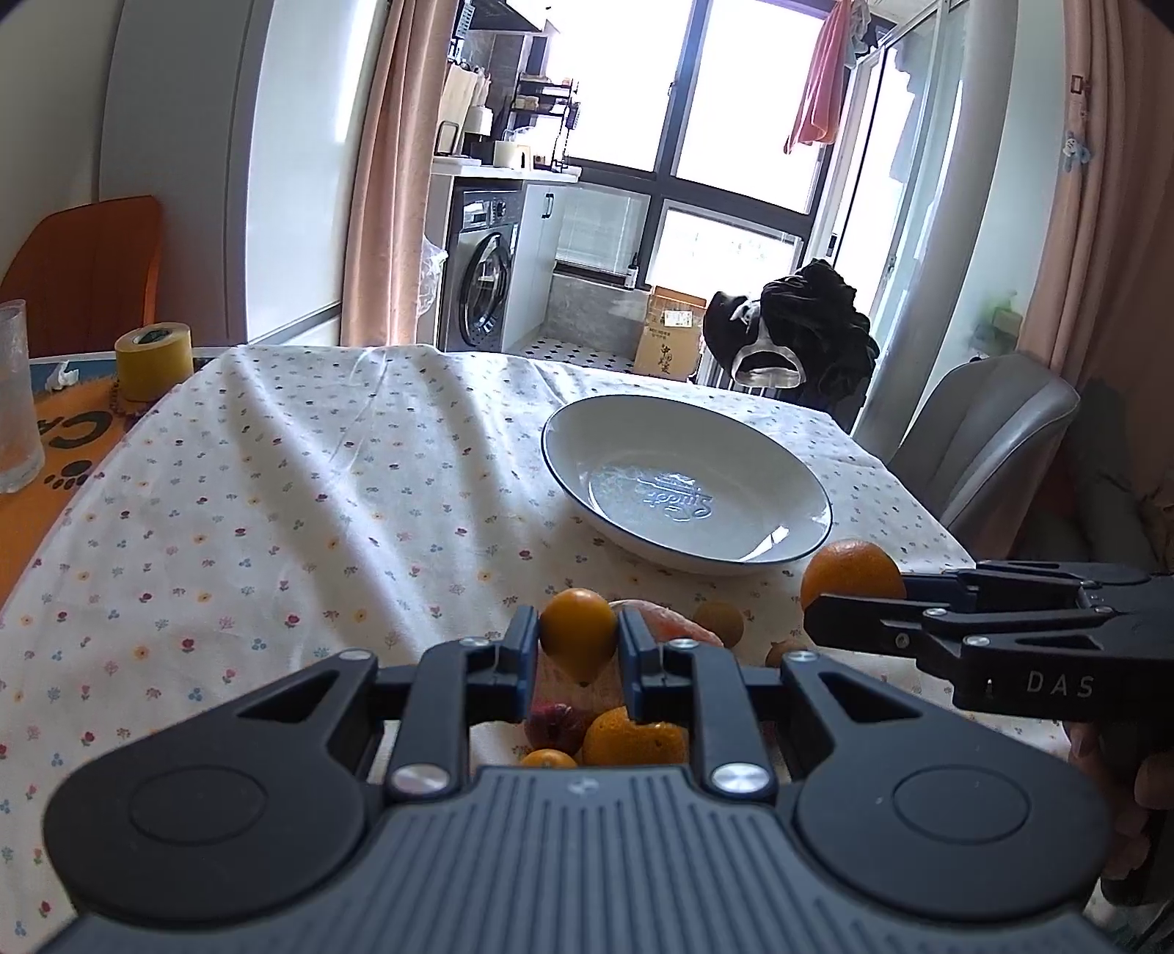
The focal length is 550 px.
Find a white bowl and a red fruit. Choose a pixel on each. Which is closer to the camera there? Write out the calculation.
White bowl: pixel (695, 492), depth ≈ 39.9 cm
Red fruit: pixel (556, 723), depth ≈ 20.1 cm
Comparison: 20.1 < 39.9
Closer: red fruit
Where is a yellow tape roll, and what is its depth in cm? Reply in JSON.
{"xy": [152, 356], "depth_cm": 35.8}
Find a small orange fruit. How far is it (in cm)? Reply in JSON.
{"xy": [845, 568], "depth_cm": 18.0}
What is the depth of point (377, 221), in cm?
106.8
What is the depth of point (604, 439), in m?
0.408
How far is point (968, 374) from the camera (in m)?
1.049
